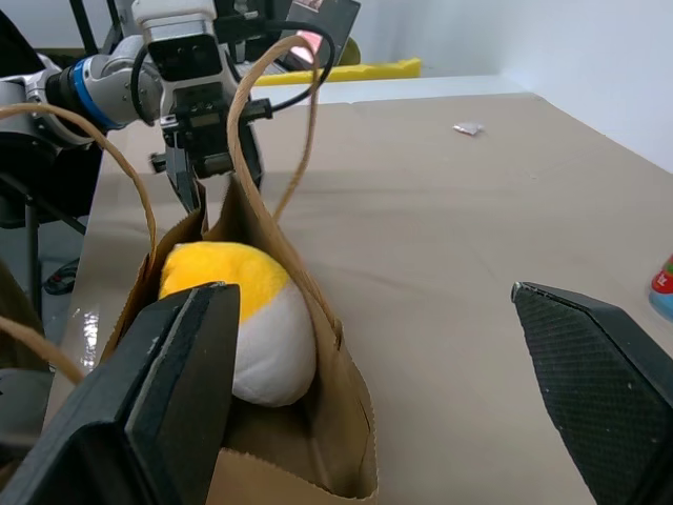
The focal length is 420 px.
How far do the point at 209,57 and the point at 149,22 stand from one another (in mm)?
39

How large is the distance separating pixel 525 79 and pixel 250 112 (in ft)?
2.320

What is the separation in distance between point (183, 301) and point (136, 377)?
0.021 metres

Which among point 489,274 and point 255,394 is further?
point 489,274

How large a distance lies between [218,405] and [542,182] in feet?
1.801

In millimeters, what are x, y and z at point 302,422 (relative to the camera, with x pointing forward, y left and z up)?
(266, 19, -108)

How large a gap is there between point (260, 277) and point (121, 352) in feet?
0.552

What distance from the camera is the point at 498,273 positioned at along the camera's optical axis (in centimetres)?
39.3

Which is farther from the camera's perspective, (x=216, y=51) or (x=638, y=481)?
(x=216, y=51)

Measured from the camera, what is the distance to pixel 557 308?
83 millimetres

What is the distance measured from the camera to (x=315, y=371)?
25.5cm

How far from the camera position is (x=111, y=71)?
342mm

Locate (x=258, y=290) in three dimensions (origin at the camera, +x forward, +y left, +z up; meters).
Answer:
(0.229, 0.040, -0.020)

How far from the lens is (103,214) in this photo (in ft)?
1.441

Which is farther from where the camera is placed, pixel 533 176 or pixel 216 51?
pixel 533 176

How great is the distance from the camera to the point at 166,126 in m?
0.298

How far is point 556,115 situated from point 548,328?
2.523ft

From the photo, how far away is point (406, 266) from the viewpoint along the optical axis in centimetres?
39.6

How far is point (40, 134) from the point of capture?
36.2 cm

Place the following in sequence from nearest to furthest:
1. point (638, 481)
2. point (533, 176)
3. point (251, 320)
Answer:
point (638, 481) → point (251, 320) → point (533, 176)

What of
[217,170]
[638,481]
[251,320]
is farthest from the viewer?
[217,170]

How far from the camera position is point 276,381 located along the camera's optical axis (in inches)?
9.12

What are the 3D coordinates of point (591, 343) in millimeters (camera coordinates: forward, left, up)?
(72, -46, -16)
